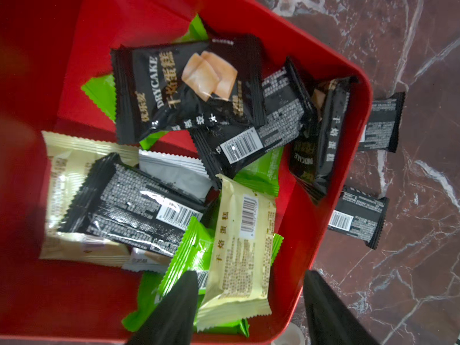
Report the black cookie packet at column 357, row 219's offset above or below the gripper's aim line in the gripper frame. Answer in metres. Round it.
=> Down: 0.04 meters.
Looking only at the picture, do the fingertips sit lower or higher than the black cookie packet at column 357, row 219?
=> Lower.
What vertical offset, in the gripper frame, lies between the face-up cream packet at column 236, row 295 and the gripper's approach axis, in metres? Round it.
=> Down: 0.03 meters.
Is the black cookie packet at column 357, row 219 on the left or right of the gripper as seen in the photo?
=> Right.
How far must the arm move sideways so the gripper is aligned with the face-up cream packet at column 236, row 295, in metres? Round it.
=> Left: 0.01 meters.
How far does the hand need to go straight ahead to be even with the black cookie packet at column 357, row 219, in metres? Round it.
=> 0.09 meters.
